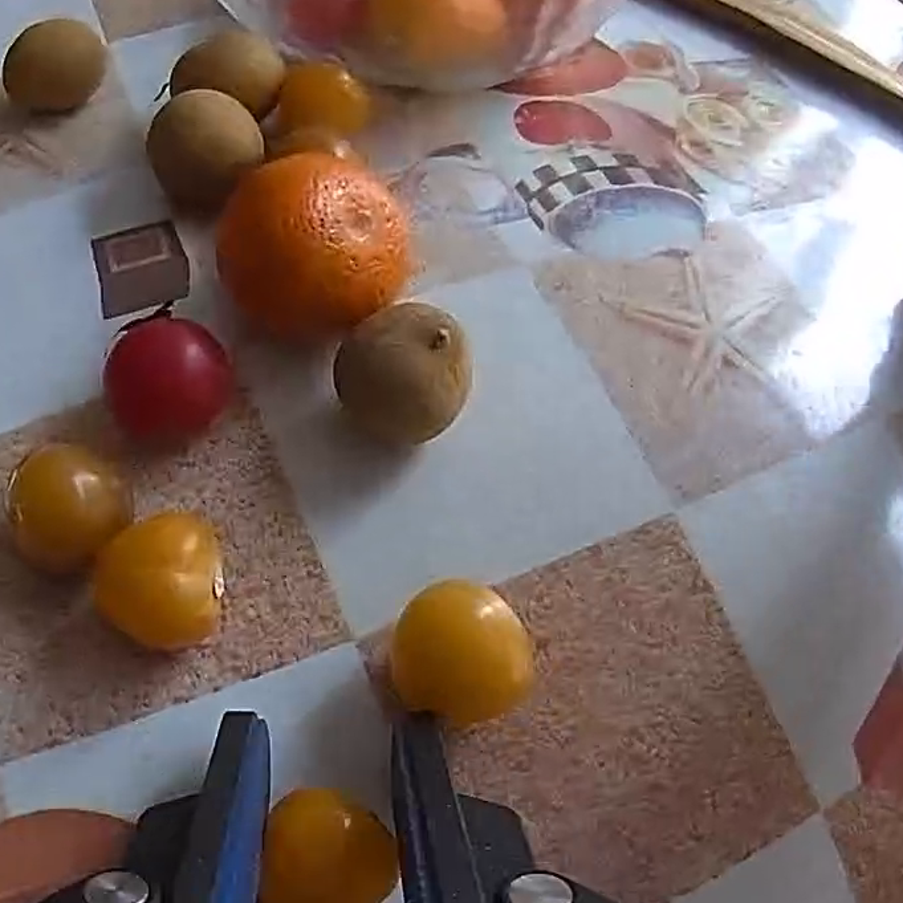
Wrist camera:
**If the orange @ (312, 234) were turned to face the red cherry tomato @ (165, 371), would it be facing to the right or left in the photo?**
left

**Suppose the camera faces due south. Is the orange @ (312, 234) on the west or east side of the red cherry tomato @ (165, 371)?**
west

